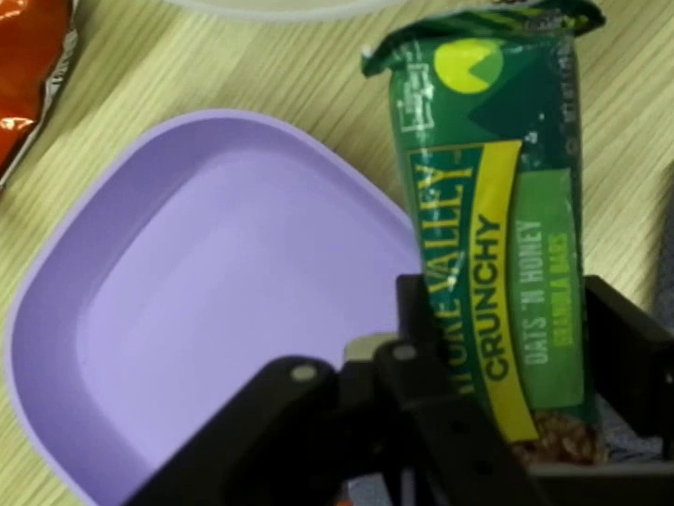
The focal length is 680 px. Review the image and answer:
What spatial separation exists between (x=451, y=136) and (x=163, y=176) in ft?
0.607

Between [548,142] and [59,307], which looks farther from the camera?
[59,307]

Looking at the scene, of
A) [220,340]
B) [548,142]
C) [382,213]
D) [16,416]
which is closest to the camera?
[548,142]

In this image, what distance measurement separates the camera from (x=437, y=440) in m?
0.095

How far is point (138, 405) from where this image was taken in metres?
0.321

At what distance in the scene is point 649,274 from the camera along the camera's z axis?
0.265 metres

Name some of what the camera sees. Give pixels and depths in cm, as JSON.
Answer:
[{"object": "purple plate", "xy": [197, 280], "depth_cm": 30.6}, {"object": "green granola bar", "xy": [485, 103], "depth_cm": 13.6}]

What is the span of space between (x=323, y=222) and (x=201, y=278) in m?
0.061

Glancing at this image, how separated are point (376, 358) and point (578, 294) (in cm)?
4.7

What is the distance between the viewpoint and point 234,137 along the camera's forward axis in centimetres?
29.0

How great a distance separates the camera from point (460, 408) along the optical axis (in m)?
0.102

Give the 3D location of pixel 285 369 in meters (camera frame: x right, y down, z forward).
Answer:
(-0.009, 0.021, 0.121)

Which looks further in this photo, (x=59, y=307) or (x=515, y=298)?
(x=59, y=307)

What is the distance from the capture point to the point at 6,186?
323 millimetres

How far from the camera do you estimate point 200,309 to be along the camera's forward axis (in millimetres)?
308

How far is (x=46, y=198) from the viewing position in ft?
1.048

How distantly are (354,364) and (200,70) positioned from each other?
0.201 meters

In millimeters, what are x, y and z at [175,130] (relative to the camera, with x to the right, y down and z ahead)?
(-65, -50, 281)
